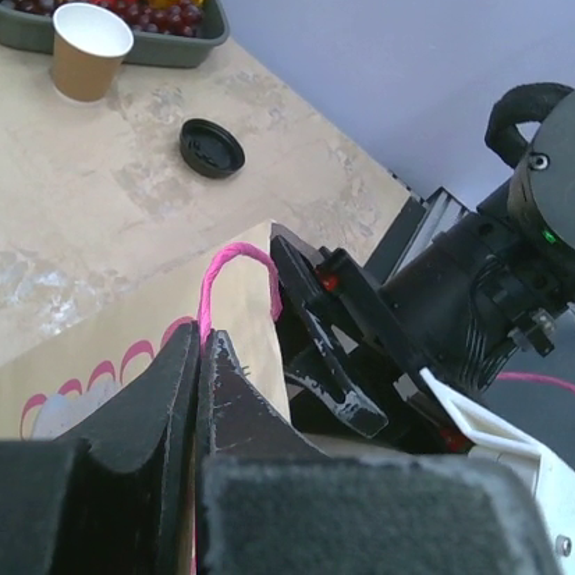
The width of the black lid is 8.7cm.
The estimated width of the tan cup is 8.1cm.
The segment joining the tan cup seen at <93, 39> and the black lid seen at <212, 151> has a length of 19.8cm.
